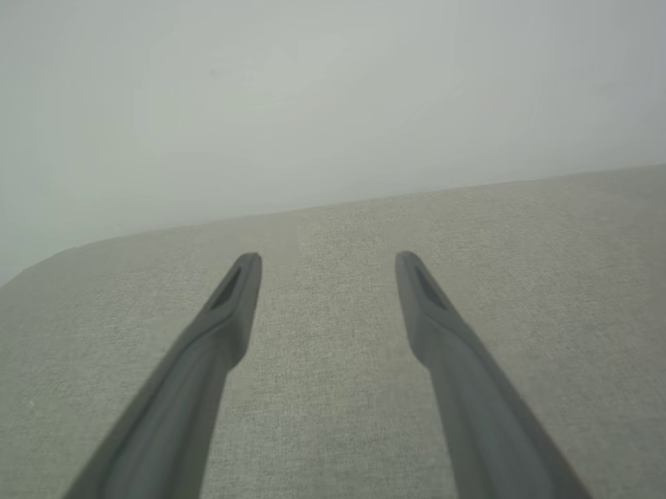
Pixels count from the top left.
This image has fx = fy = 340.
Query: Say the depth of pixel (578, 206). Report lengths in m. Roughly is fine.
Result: Roughly 0.34 m.
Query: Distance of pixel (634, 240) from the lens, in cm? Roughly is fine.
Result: Approximately 28 cm.
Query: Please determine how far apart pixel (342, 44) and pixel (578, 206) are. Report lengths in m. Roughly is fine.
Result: Just about 0.39 m.
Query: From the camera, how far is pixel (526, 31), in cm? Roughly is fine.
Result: Around 49 cm.
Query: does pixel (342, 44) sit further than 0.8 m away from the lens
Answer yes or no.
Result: no
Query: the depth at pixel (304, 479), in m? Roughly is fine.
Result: Looks like 0.17 m.
